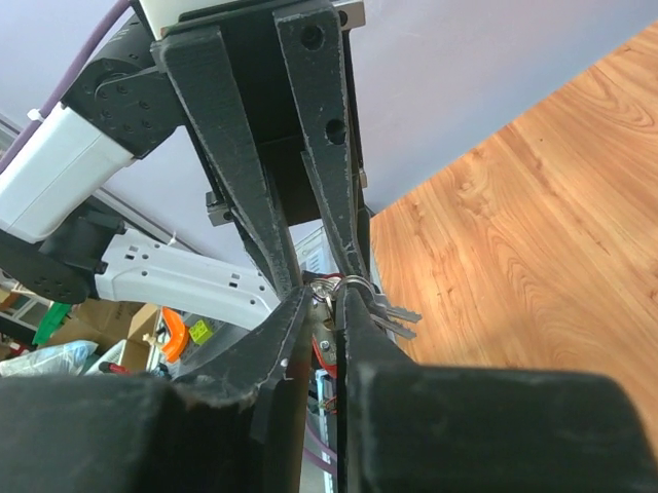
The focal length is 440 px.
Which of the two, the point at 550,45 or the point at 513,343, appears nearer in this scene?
the point at 513,343

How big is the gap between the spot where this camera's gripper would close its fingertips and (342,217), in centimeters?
3.1

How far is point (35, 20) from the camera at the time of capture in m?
0.556

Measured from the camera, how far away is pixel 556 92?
0.606m

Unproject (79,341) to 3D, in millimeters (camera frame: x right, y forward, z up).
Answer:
(-1582, 2817, -604)

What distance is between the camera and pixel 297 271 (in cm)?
16.4

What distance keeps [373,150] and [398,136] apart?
0.046 metres

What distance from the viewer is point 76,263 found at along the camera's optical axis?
40.9 centimetres

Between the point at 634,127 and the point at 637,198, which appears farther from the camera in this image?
the point at 634,127

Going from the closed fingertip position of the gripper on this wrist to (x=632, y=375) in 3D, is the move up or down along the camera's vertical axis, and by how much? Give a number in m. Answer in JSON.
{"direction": "down", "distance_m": 0.091}

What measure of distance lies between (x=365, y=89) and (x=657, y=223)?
16.04 inches

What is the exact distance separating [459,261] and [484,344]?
0.400 feet

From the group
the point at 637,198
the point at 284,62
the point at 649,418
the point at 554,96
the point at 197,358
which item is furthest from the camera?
the point at 197,358

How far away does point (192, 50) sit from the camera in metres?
0.144

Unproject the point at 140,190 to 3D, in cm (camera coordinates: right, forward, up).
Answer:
(-31.0, 73.0, 9.3)

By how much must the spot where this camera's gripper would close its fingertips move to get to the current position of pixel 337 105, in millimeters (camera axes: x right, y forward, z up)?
(6, 7, 67)

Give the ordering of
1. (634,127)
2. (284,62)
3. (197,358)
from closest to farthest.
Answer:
(284,62), (634,127), (197,358)

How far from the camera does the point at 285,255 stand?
15.9 centimetres

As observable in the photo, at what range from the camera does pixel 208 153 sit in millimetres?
157

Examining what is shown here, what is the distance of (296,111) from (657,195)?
0.429 metres

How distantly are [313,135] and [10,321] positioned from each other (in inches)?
168.56

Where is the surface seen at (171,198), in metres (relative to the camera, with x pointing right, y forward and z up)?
(-0.265, 0.745, 0.081)

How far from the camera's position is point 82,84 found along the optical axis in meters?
0.252

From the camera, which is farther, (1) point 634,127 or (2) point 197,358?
(2) point 197,358

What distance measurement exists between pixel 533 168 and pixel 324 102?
484mm

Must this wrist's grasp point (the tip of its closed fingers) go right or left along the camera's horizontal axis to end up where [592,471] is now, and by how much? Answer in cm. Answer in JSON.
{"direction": "right", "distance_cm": 2.1}

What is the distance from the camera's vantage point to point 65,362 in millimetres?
2715
